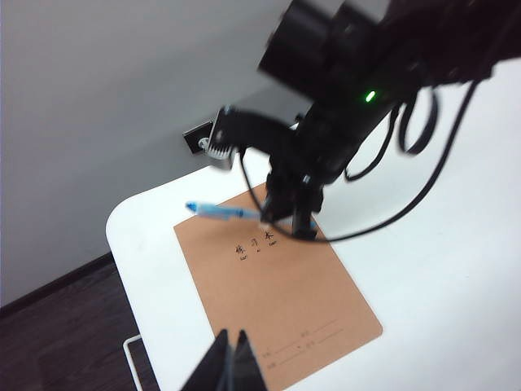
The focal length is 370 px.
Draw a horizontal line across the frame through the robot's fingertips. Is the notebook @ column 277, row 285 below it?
no
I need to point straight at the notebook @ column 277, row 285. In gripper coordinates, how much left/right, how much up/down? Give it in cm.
right: 1.9 cm; down: 24.2 cm
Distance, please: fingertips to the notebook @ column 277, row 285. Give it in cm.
37.4 cm
